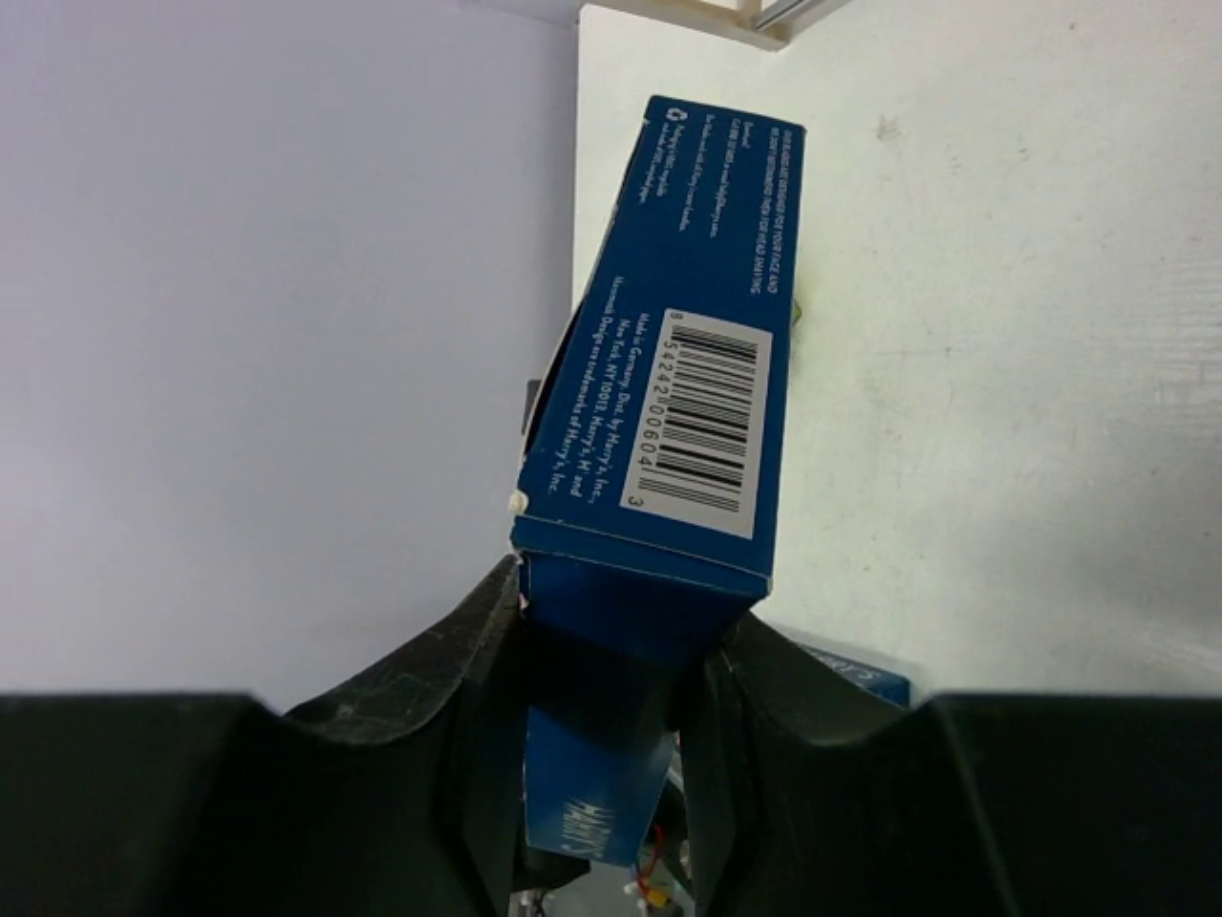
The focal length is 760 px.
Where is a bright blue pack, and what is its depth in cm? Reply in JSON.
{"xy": [652, 463], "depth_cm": 9.4}
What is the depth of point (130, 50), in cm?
69.9
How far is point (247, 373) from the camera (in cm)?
77.3
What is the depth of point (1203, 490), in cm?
27.4
